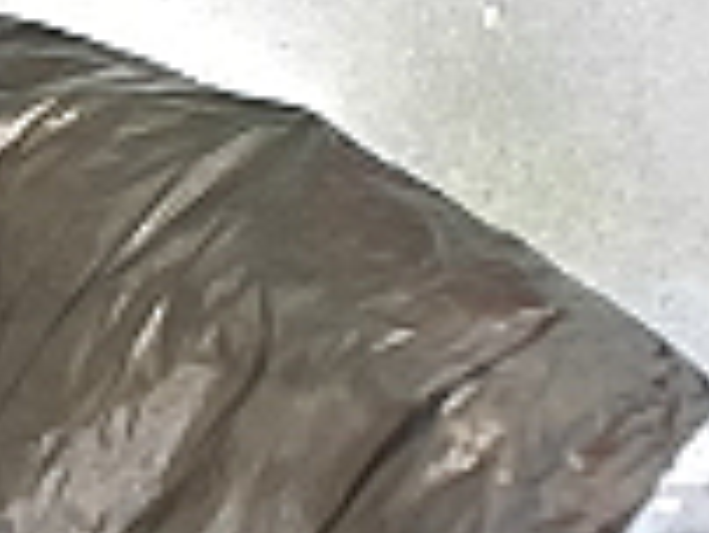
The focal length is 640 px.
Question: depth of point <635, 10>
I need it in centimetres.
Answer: around 74.5 cm

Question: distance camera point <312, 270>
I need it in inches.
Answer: around 5.1 in

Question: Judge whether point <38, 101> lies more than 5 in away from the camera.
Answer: yes

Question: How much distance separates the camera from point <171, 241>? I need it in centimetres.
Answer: around 13.0 cm

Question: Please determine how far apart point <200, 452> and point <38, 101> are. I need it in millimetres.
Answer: around 92 mm

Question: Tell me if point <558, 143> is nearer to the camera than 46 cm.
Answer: no

